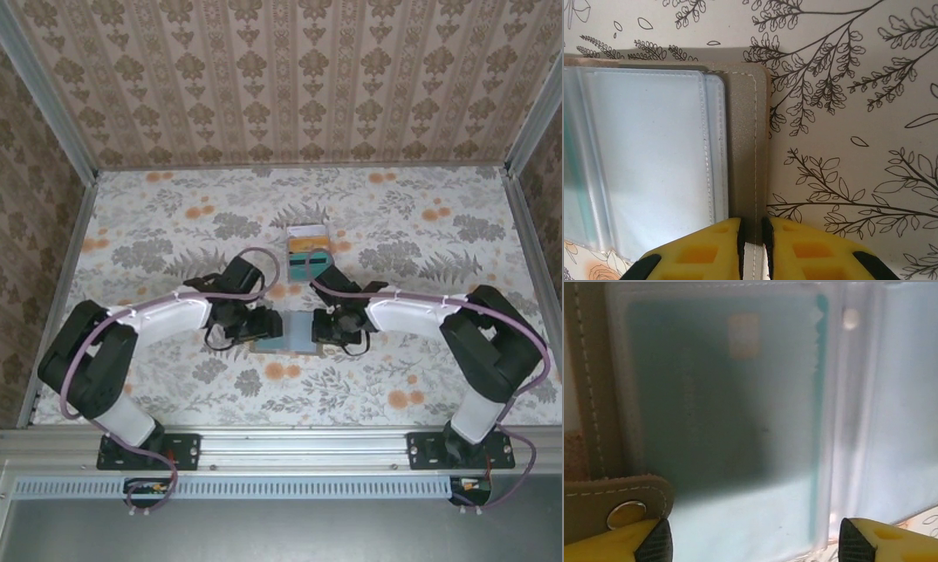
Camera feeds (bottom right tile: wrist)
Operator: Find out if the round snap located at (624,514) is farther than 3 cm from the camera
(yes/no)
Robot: yes
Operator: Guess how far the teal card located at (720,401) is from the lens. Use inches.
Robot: Looks like 3.7 in.
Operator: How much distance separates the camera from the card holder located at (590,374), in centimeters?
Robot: Roughly 8.0 cm from the viewpoint.
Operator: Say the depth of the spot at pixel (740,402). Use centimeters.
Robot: 9.5 cm.
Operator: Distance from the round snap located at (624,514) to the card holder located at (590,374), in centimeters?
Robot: Straight line: 3.5 cm.
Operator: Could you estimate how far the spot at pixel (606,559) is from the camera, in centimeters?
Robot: 7.0 cm.
